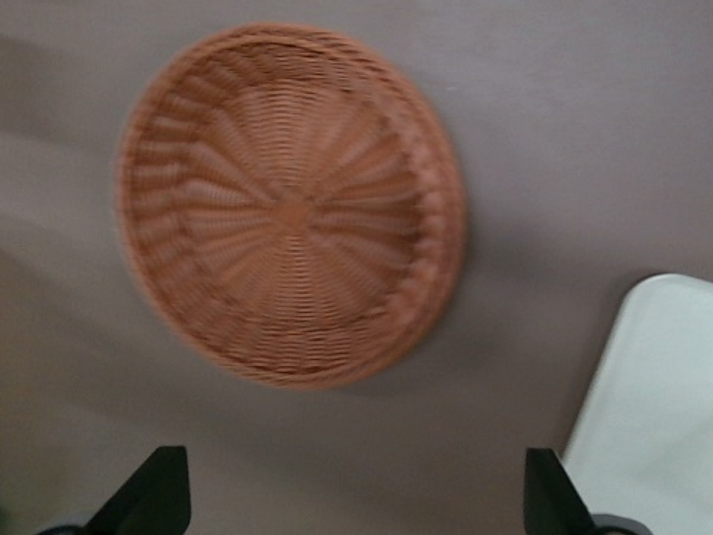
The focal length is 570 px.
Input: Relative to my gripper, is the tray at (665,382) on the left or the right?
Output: Right.
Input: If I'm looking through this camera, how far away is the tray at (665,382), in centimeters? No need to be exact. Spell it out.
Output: Forty-nine centimetres.
